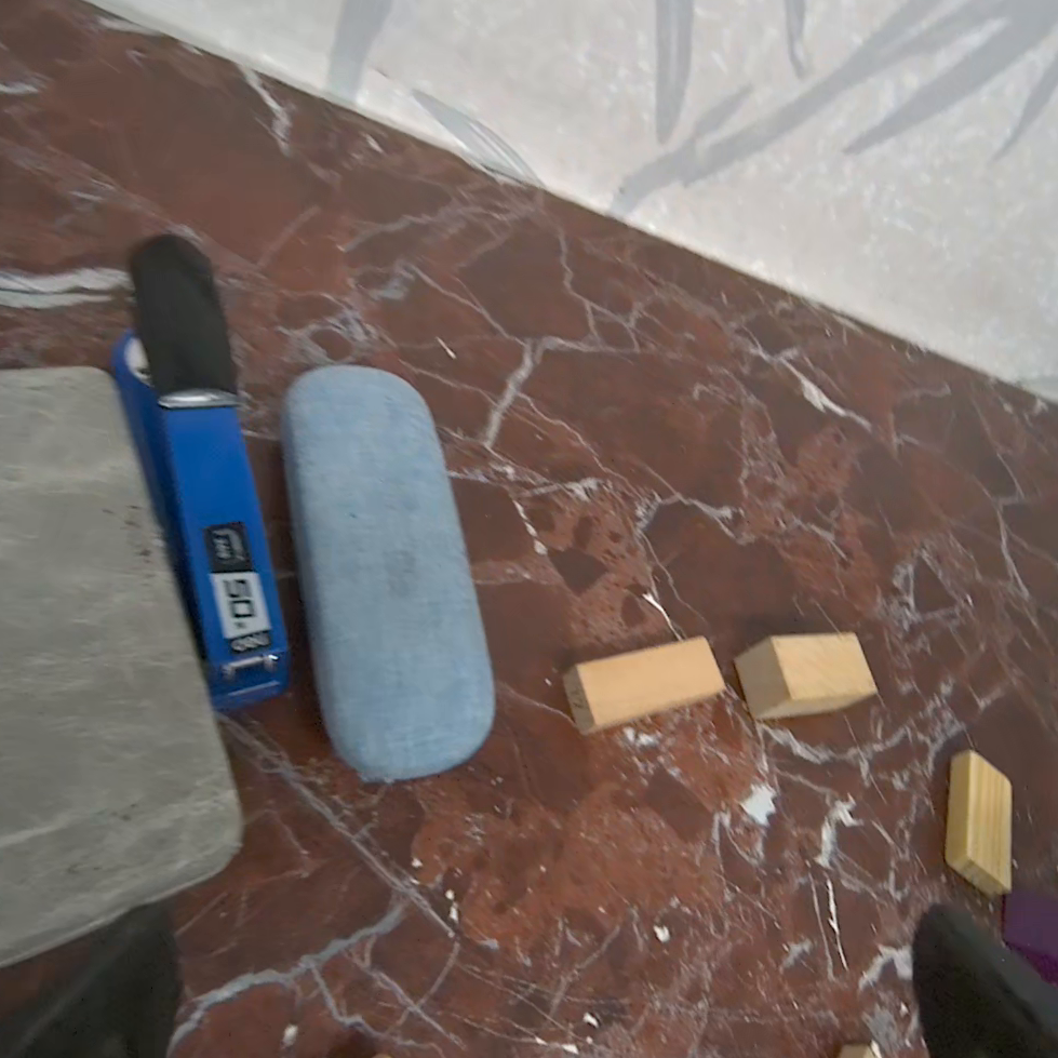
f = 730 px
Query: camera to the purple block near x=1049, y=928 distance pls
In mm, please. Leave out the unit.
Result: 361
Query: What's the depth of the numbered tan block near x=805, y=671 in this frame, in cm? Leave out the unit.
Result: 34.6
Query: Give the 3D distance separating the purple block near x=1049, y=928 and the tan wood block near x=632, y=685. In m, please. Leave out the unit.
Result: 0.249
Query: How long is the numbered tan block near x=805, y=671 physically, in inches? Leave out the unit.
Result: 2.6
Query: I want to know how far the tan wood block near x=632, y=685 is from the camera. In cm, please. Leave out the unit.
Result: 31.6
